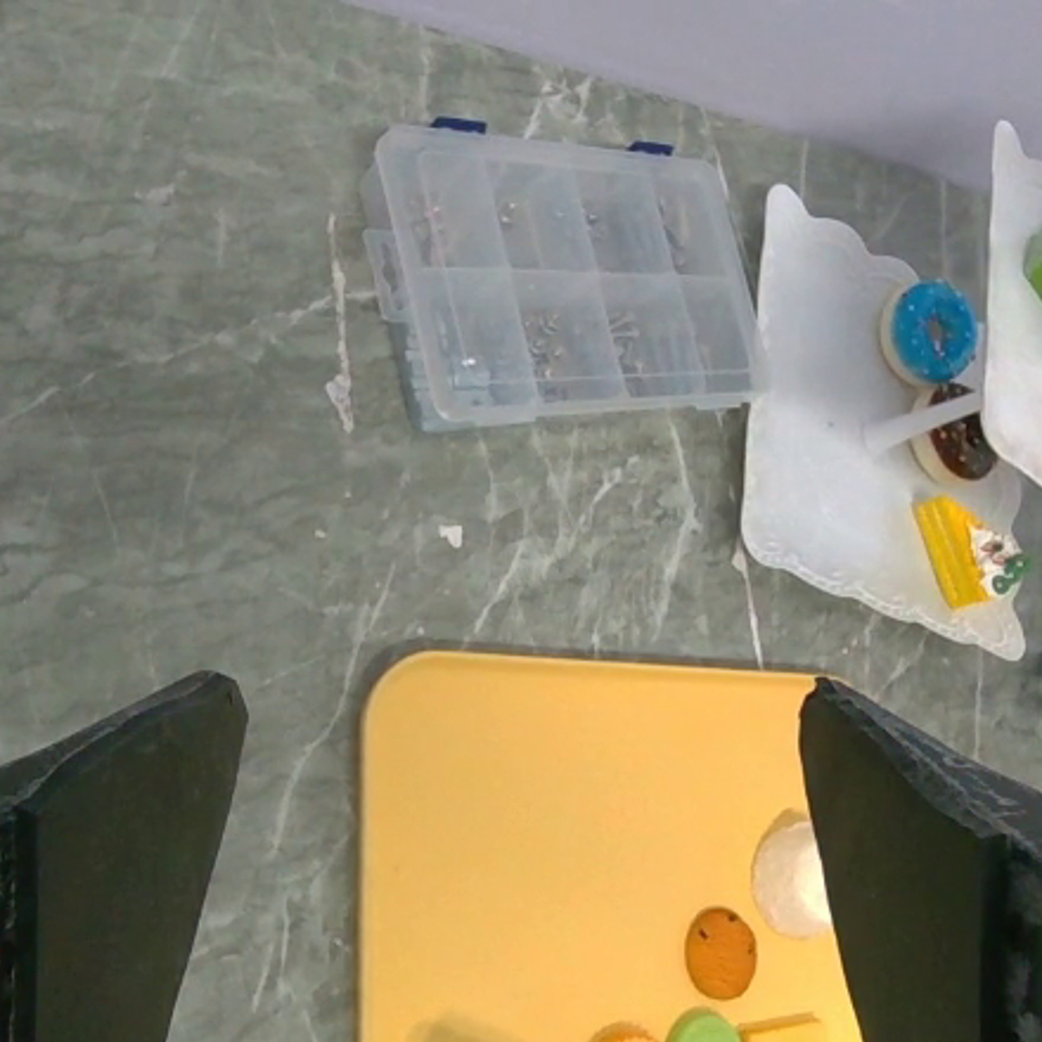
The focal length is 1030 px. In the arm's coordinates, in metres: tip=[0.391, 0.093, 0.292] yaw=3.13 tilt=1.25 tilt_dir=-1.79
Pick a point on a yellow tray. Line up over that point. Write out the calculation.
Yellow tray: at (583, 787)
Going straight down, the gripper lands at: (145, 810)
Gap right in the image ≈ 0.194 m
Gap up in the image ≈ 0.020 m
Image right, in the arm's axes = (cos(yaw), sin(yaw)) = (cos(3.13), sin(3.13)) = (-1.000, 0.012)
Image up, in the arm's axes = (-sin(yaw), cos(yaw)) = (-0.012, -1.000)
Move = gap right × image right + gap up × image up = 0.194 × (-1.000, 0.012) + 0.020 × (-0.012, -1.000) = (-0.194, -0.018) m
Goal = tip + move = (0.391, 0.093) + (-0.194, -0.018) = (0.197, 0.075) m
Distance to move = √((-0.194)² + (-0.018)²) = 0.195 m
Lined up before the move (within 0.02 m)? 0.195 ≥ 0.02, so no
